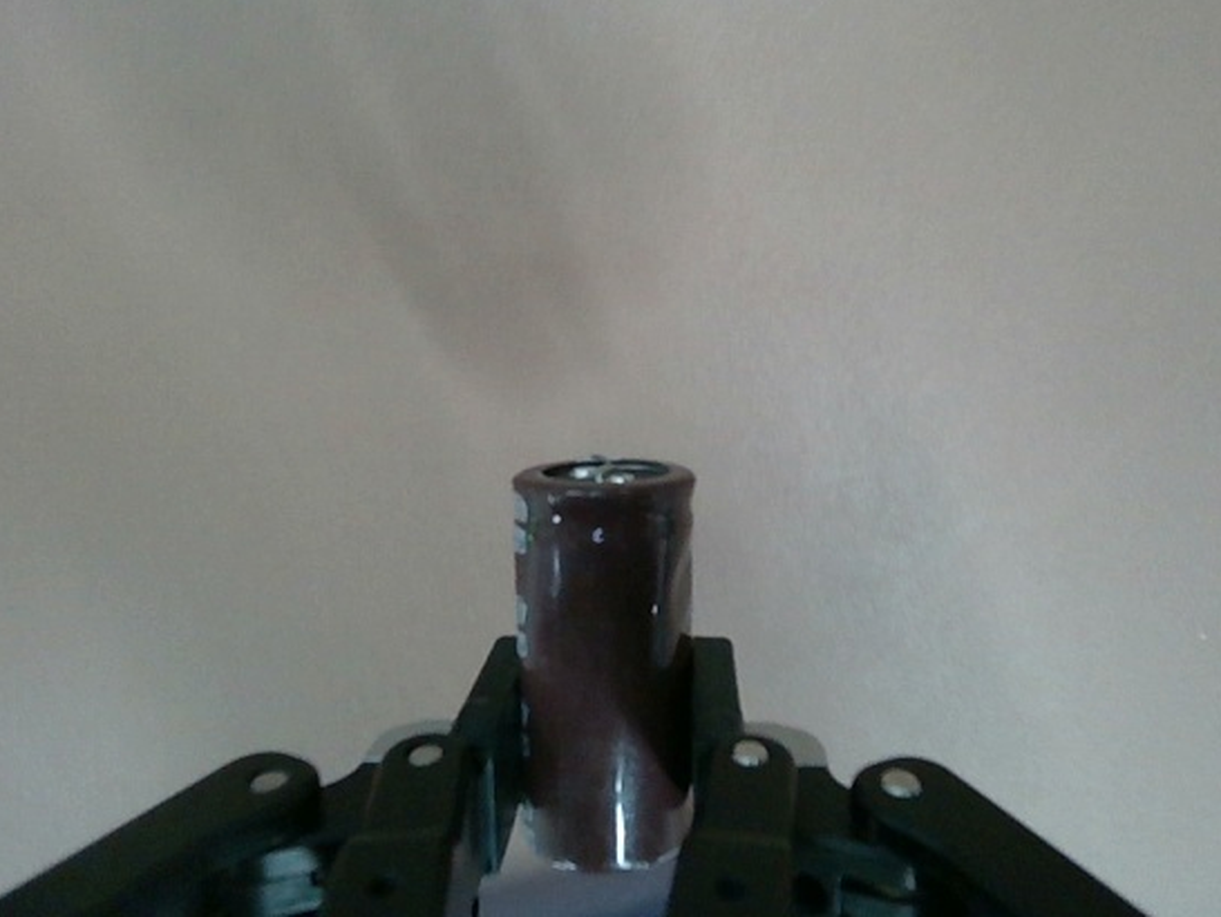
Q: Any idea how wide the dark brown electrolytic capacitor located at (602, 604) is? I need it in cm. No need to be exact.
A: approx. 3cm
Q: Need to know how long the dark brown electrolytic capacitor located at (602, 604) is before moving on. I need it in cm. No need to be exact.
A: approx. 6cm
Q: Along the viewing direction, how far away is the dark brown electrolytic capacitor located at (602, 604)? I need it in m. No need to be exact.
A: approx. 0.13m
